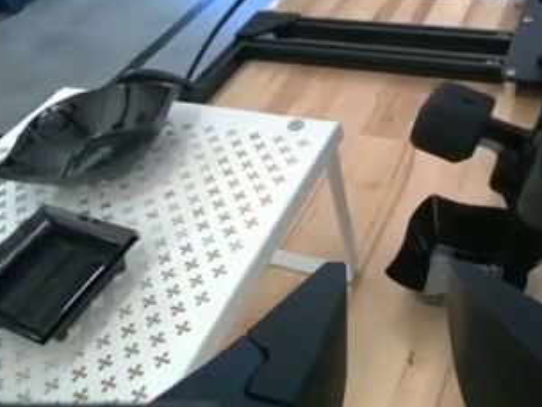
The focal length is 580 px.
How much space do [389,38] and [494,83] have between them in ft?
0.464

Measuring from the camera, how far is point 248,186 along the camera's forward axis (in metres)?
0.313

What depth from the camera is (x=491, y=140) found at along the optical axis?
327 millimetres

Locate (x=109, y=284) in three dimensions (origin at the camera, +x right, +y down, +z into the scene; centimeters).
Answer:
(-7.4, 3.8, 28.4)

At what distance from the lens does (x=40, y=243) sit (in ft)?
0.980

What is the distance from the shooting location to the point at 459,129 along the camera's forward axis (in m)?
0.323

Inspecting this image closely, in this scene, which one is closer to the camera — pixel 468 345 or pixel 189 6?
pixel 468 345

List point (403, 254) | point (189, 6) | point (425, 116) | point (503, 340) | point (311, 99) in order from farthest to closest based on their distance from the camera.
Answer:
point (189, 6) > point (311, 99) > point (403, 254) > point (425, 116) > point (503, 340)

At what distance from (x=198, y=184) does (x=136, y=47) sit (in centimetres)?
252.6

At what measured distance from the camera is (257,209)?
0.979 feet

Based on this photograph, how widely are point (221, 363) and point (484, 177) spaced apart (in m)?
0.443

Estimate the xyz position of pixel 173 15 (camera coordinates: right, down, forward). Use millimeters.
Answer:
(-462, -918, 2880)

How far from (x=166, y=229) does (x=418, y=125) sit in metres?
0.155

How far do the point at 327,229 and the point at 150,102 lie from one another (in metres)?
0.183

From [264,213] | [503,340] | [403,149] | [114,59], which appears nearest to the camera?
[503,340]

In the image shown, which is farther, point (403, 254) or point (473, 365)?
point (403, 254)

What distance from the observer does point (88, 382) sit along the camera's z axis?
9.69 inches

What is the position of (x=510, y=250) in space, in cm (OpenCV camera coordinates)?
(15.8, 3.1, 36.3)

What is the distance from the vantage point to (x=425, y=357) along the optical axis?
0.365 meters

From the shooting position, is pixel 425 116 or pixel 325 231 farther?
pixel 325 231

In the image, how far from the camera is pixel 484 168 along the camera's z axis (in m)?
0.476

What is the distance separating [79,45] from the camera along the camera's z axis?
2.808m

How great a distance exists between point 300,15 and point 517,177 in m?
0.493
